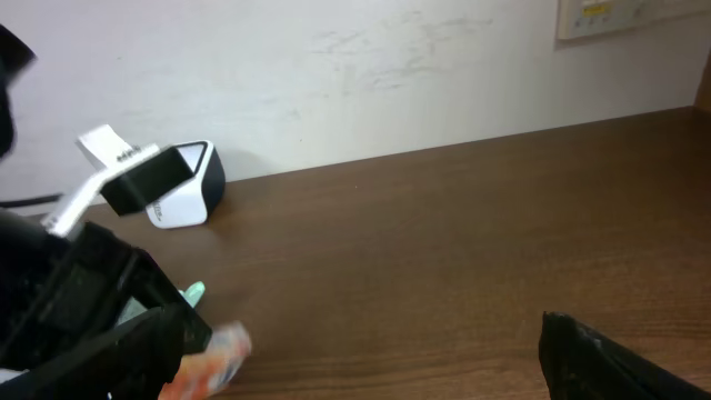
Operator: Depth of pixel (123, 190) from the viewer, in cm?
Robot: 20.2 cm.
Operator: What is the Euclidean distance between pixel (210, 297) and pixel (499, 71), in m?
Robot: 0.521 m.
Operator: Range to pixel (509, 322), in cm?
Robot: 28.9 cm.
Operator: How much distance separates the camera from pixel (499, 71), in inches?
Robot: 22.2 in.
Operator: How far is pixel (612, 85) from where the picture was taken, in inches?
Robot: 22.7 in.
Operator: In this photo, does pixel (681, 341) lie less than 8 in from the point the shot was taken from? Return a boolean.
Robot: False
